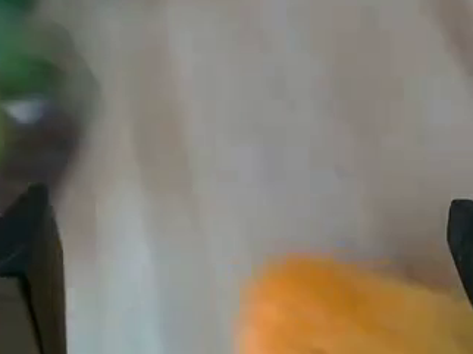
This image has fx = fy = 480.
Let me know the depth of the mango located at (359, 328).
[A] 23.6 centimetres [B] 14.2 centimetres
B
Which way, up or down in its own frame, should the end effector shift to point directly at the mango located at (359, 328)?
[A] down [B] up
A
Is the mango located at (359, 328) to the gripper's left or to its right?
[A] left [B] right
B
